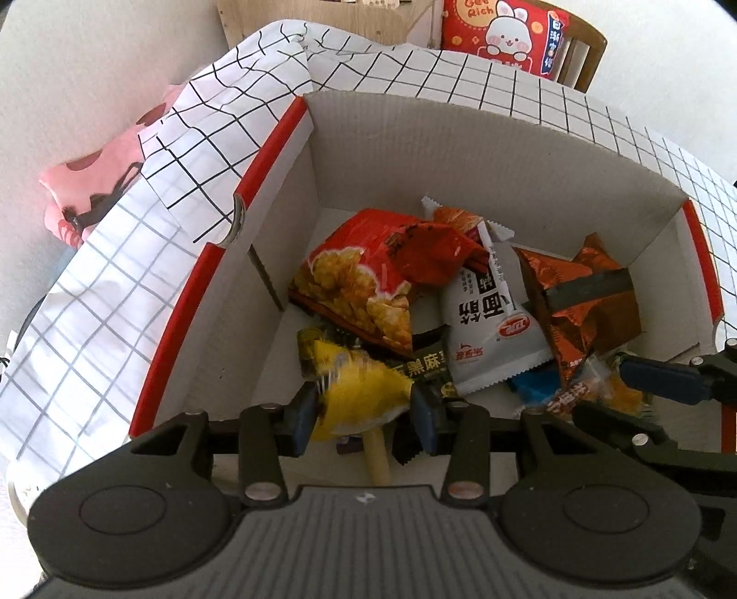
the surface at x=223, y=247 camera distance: 141 millimetres.
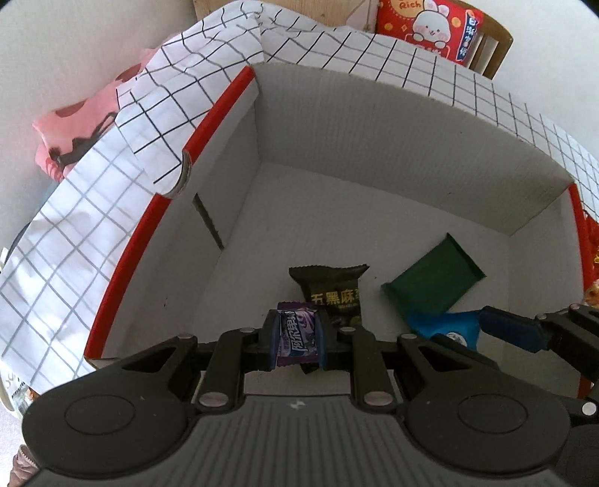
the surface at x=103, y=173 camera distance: 241 millimetres.
